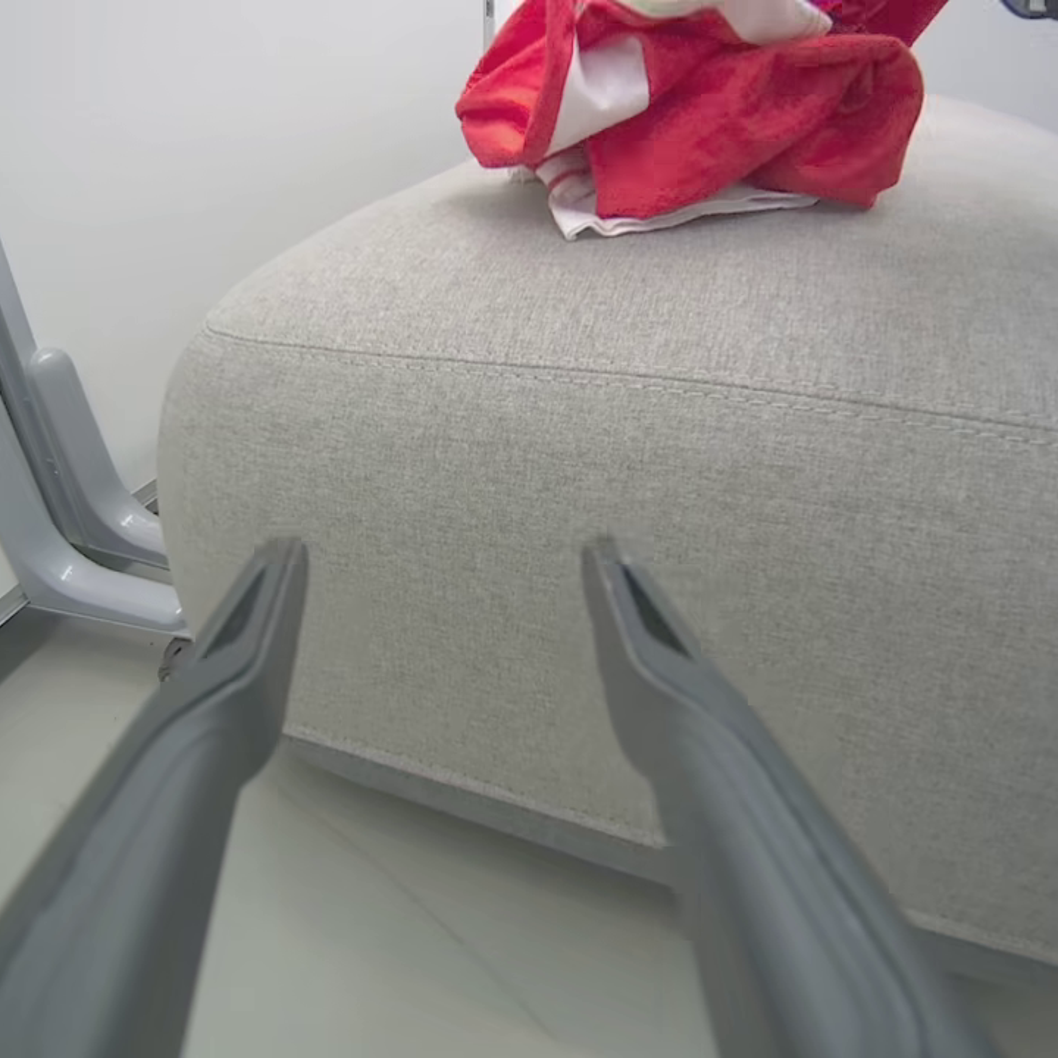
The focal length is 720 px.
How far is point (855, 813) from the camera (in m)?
0.275
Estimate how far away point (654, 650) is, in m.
0.080
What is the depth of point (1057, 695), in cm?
22.5
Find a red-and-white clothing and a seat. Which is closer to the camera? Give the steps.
Red-and-white clothing: at (700, 102), depth ≈ 28.5 cm
Seat: at (848, 515), depth ≈ 23.2 cm
Comparison: 23.2 < 28.5
Closer to the camera: seat
